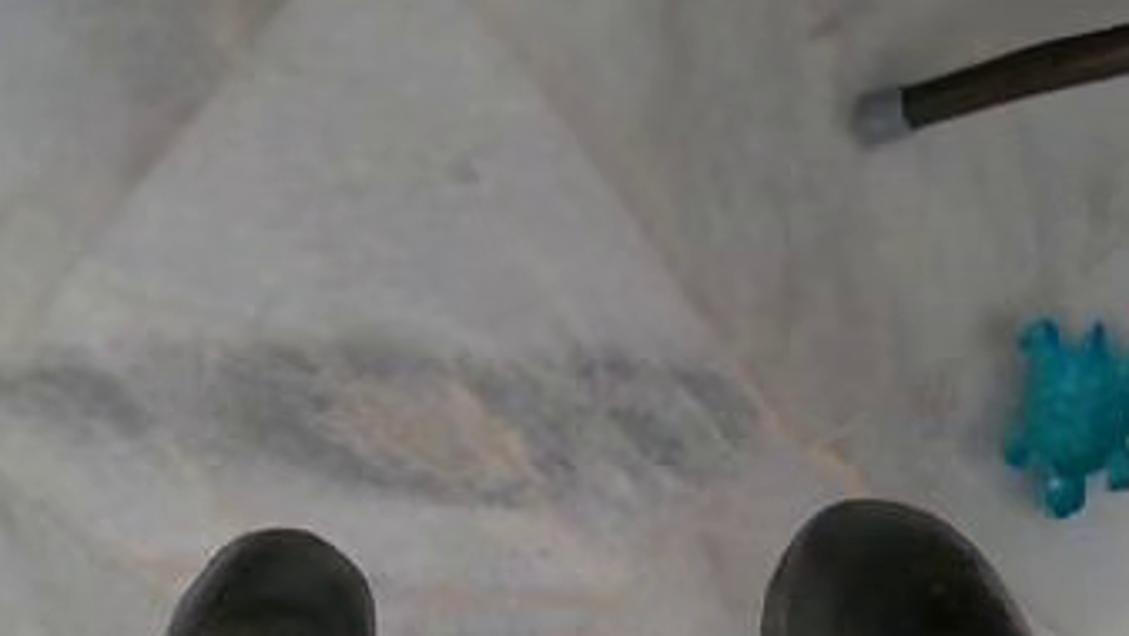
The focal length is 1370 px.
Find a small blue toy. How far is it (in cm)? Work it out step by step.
Position in the image: (1083, 386)
Opposite edges: (1076, 509), (1099, 326)
Apparent span = √((1099 − 1076)² + (509 − 326)²) = 184 px
Physical span ≈ 8.6 cm
Distance from the camera = focal length × physical span ÷ apparent span = 1370 × 8.6 ÷ 184 = 64.0 cm
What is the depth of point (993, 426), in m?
0.646
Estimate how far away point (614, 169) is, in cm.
66.8
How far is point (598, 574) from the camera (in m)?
0.655
